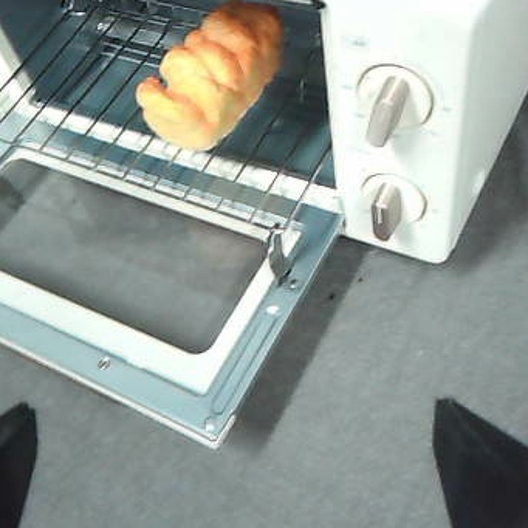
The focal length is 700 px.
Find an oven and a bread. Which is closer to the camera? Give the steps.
Oven: pixel (144, 265), depth ≈ 49.6 cm
Bread: pixel (216, 73), depth ≈ 41.5 cm
Depths: 41.5 < 49.6
Closer to the camera: bread
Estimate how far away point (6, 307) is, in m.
0.446
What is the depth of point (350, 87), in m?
0.335
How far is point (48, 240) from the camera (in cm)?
52.7
